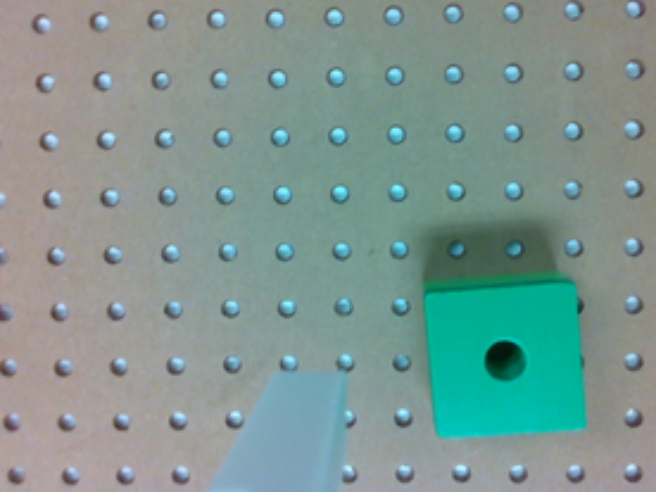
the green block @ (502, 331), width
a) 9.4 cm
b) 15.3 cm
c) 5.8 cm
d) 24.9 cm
c) 5.8 cm
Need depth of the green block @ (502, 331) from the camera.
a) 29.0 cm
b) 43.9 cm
a) 29.0 cm
